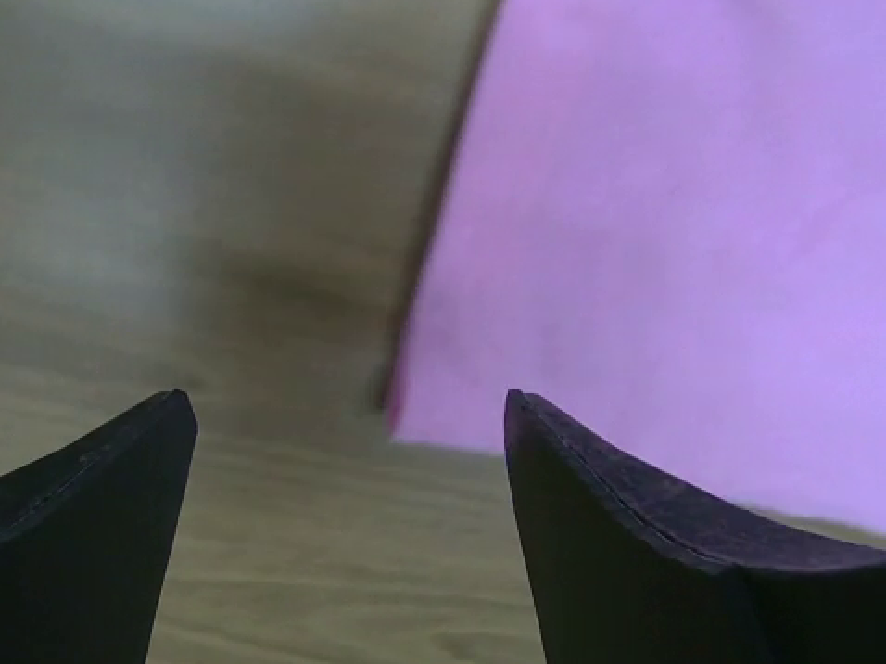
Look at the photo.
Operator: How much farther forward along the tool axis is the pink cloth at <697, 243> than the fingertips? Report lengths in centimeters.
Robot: around 5.0 cm
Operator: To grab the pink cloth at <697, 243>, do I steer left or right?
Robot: right
